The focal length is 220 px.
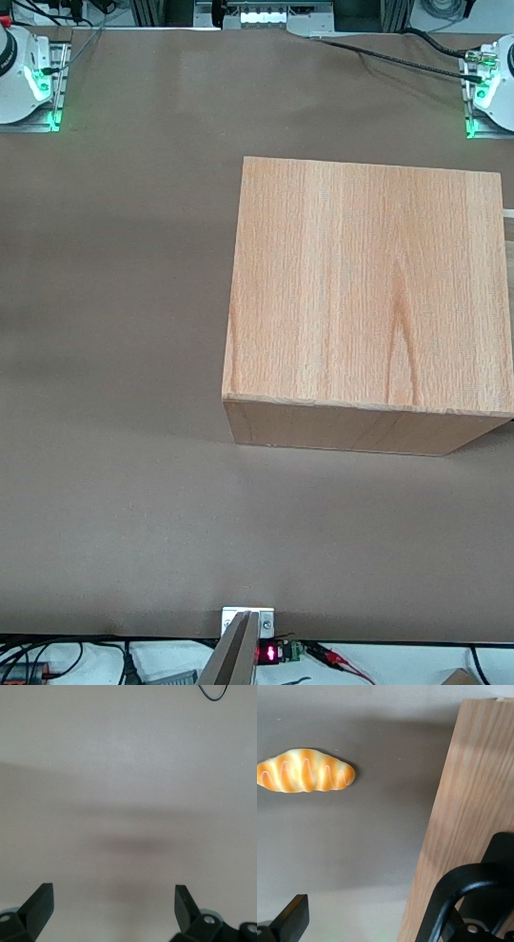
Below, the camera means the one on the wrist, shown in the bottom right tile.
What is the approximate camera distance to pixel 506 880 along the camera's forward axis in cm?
11.5

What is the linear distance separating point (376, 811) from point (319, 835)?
11.1 cm

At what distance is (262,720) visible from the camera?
0.939 feet

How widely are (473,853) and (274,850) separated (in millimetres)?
360

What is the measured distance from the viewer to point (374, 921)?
1.796 ft

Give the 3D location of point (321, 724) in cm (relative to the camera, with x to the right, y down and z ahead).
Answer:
(-8.9, -12.4, 30.0)

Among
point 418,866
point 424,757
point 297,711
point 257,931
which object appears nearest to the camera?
point 257,931

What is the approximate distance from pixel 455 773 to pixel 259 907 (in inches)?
19.20

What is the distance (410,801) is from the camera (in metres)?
0.387

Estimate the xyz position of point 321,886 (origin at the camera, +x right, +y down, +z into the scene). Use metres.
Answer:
(-0.136, 0.156, 0.454)

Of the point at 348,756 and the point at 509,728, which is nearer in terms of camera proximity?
the point at 509,728

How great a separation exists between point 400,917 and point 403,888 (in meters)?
0.111

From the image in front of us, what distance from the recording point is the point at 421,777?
1.206 ft

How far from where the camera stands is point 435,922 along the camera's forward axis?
12.2cm

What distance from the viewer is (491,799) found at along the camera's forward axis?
13.3 cm

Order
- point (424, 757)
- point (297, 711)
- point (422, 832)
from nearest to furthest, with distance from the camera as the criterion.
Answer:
1. point (297, 711)
2. point (424, 757)
3. point (422, 832)

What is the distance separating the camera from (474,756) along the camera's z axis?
15.2 cm

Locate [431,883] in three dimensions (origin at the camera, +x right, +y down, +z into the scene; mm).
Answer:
(40, 62, 190)

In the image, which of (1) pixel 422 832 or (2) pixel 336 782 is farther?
(1) pixel 422 832

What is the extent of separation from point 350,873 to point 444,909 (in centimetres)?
35.5

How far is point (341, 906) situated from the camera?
0.496 meters

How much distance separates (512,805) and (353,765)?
258 millimetres

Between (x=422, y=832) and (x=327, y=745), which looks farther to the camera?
(x=422, y=832)
